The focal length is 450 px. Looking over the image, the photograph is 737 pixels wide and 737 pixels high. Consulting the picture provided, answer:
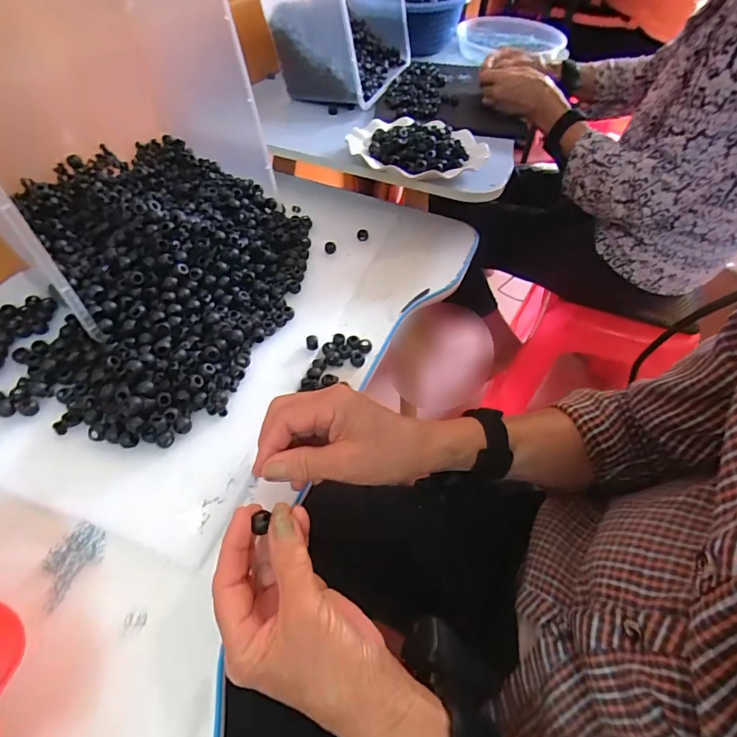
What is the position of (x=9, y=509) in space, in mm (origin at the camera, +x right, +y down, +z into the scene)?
(-284, 111, 356)

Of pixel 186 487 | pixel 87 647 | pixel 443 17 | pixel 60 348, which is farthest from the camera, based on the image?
pixel 443 17

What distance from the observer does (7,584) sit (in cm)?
32.0

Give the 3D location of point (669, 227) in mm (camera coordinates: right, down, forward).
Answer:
(439, -207, 658)

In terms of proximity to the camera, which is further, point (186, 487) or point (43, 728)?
point (186, 487)

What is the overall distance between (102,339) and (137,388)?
0.092m

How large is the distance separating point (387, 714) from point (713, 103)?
2.319 feet

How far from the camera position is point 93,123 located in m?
0.580

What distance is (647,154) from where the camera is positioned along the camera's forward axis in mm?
603

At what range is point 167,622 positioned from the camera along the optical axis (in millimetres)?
311

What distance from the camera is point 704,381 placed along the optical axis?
298 mm

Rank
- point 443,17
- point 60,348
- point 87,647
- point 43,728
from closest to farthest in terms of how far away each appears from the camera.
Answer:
1. point 43,728
2. point 87,647
3. point 60,348
4. point 443,17

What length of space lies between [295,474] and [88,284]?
0.979ft

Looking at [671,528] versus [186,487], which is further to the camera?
[186,487]

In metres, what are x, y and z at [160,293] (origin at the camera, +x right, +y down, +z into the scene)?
(-0.210, -0.076, 0.456)

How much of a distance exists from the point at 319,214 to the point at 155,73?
247 millimetres

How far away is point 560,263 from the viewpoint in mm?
760

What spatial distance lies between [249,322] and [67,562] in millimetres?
254

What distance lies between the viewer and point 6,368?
0.430 meters

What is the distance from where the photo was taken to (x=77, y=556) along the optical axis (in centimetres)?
33.6

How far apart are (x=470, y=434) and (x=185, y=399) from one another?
25.2 cm

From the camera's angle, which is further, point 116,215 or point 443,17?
point 443,17

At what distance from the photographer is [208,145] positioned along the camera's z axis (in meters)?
0.644
